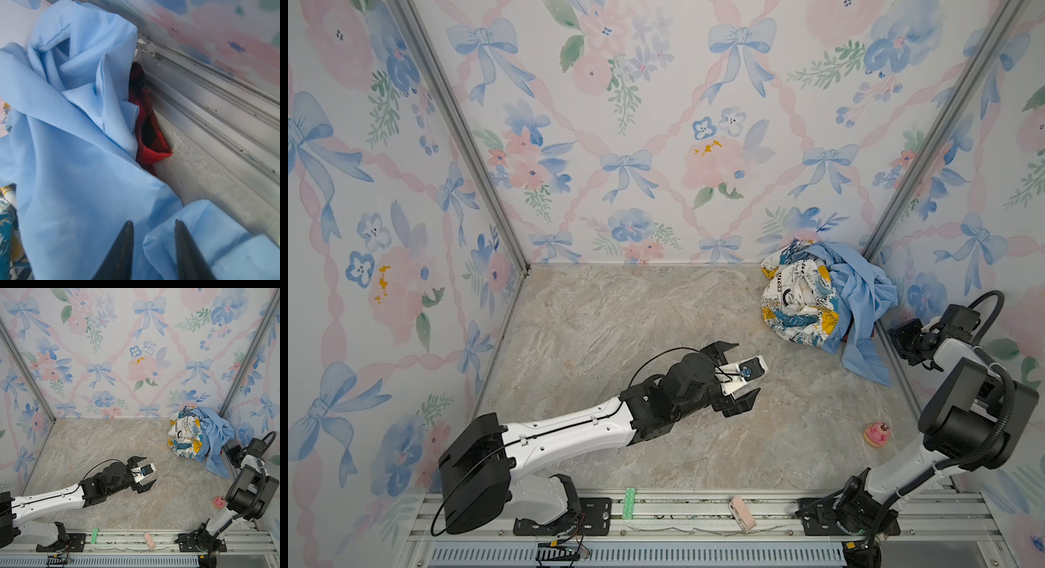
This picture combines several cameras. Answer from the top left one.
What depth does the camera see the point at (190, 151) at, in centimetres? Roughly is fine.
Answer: Approx. 17 cm
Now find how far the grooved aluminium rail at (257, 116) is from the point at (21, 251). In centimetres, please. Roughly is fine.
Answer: Approx. 29 cm
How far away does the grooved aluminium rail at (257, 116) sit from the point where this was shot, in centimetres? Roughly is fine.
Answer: Approx. 16 cm
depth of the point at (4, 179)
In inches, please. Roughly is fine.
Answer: Approx. 8 in
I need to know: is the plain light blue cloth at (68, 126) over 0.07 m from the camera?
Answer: Yes
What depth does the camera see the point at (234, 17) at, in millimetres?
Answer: Approx. 76 mm
